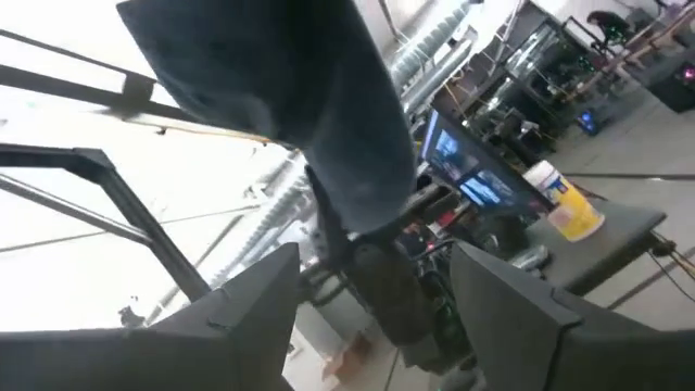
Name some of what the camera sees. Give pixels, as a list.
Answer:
- blue hat (294, 109)

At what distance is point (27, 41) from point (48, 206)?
683 mm

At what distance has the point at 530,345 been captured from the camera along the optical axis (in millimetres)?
69

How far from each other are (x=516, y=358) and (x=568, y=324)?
0.018 m

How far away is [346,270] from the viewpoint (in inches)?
11.68

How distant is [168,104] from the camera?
1.477 metres

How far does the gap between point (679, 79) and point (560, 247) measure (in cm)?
459.0

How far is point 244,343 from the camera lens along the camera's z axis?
6.1 centimetres

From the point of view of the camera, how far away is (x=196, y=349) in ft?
0.148

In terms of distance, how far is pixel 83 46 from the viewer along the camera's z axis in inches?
42.91

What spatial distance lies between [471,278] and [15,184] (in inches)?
28.51

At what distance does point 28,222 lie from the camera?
2.406 metres

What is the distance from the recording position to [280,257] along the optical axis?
0.090 metres

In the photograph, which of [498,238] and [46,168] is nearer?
[46,168]

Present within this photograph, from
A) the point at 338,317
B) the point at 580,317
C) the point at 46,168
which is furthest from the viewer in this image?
the point at 338,317

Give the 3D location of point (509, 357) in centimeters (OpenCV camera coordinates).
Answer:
(3.6, 3.5, 7.6)

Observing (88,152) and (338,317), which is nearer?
(88,152)

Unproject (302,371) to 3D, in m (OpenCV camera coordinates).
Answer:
(-0.624, 2.597, 5.217)
